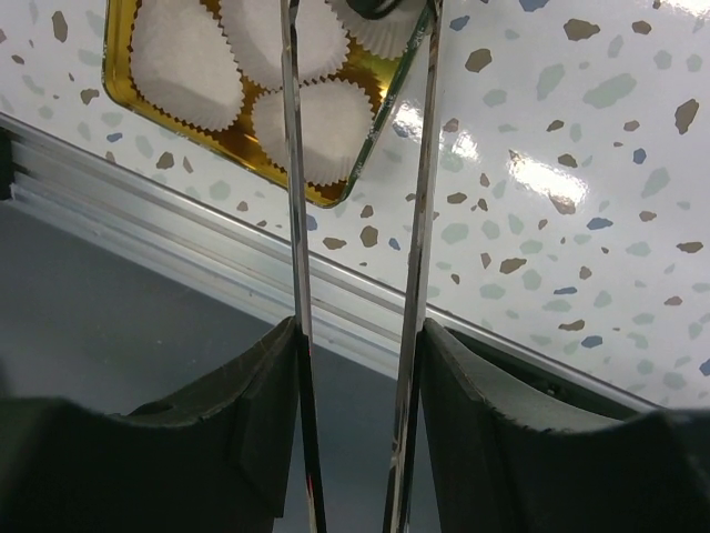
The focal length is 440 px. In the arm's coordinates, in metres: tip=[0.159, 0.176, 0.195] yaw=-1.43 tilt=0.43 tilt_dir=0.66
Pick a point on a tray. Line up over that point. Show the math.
Tray: pixel (381, 77)
Where the gripper would land: (422, 172)
Gap right in the picture ≈ -0.025 m
Gap up in the picture ≈ 0.065 m
Picture right, in the arm's axes = (cos(yaw), sin(yaw)) = (cos(-1.43), sin(-1.43)) = (0.140, -0.990)
Picture up, in the arm's axes = (-sin(yaw), cos(yaw)) = (0.990, 0.140)
Move = gap right * picture right + gap up * picture up = -0.025 * (0.140, -0.990) + 0.065 * (0.990, 0.140) = (0.061, 0.034) m
Goal = tip + move = (0.159, 0.176) + (0.061, 0.034) = (0.220, 0.210) m
Distance to move = sqrt(0.061^2 + 0.034^2) = 0.070 m
Lined up to begin with (within 0.02 m)? 0.070 >= 0.02, so no
